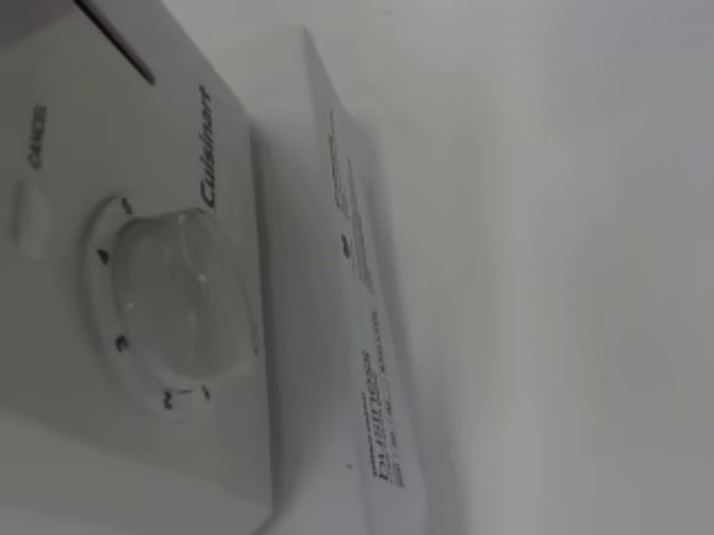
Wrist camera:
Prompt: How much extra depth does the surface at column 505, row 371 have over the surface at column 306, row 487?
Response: Around 6.3cm

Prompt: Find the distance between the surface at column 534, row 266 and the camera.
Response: Around 25.0cm

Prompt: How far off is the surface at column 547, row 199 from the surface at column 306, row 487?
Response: Around 14.6cm

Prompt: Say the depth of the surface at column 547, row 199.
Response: Around 26.0cm

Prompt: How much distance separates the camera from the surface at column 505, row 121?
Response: Around 28.0cm

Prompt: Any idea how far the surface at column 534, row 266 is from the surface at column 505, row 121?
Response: Around 6.7cm

